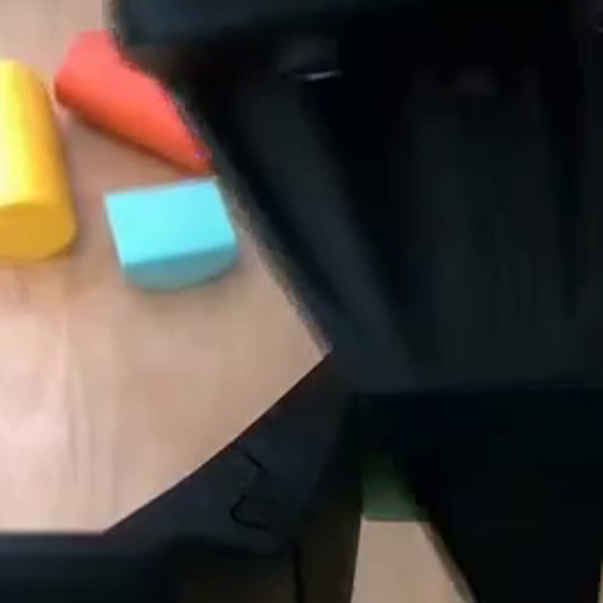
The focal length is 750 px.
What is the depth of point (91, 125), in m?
0.269
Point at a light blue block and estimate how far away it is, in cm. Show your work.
Pixel: (169, 220)
Edges: (117, 246), (231, 223)
Size in the image = sqrt((231 - 117)^2 + (246 - 223)^2) = 116 px
Actual size: about 3.5 cm
Depth = focal length * actual size / size in the image = 750 * 3.5 / 116 = 22.6 cm
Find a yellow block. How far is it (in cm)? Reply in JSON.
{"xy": [15, 181], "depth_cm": 21.6}
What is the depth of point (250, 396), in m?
0.226
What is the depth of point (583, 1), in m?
0.060
